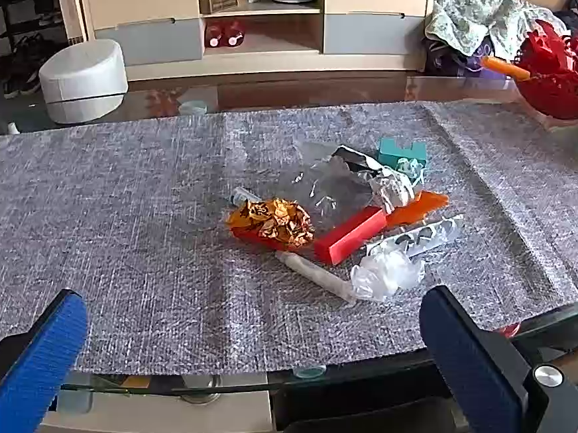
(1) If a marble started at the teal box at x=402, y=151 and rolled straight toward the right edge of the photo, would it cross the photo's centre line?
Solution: No
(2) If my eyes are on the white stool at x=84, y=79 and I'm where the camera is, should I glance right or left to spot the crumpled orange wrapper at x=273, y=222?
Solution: Right
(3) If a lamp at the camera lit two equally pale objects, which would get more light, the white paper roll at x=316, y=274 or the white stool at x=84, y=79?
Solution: The white paper roll
